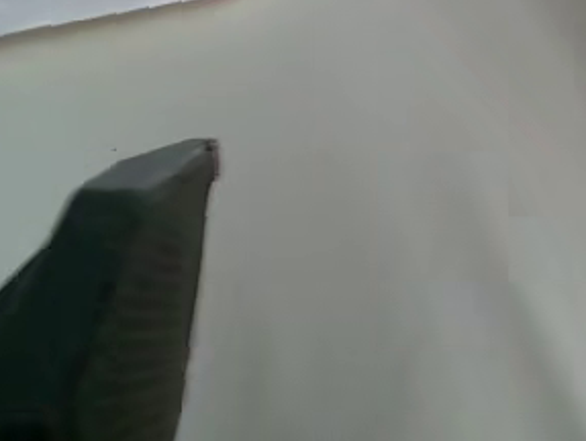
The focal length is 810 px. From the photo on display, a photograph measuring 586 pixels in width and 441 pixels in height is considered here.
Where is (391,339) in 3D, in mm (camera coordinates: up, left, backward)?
(-24, -21, -169)

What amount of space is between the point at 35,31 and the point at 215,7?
58 millimetres

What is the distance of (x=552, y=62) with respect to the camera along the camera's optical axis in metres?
0.186

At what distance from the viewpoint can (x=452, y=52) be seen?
197mm

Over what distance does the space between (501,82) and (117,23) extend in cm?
11.6

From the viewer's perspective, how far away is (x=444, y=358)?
16.5 cm

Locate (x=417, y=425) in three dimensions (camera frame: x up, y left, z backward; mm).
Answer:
(-40, -25, -161)

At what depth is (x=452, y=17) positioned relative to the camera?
0.660 feet

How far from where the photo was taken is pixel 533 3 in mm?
194

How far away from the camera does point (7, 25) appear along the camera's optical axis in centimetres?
23.4

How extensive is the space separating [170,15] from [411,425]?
0.136m

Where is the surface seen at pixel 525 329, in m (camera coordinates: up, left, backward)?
(-0.022, -0.047, -0.162)

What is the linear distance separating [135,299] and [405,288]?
0.108 meters

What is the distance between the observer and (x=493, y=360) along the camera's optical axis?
0.162 metres

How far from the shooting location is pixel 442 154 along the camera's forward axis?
0.185 m

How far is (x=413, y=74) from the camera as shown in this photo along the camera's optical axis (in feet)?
0.648

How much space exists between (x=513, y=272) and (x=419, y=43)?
66 millimetres
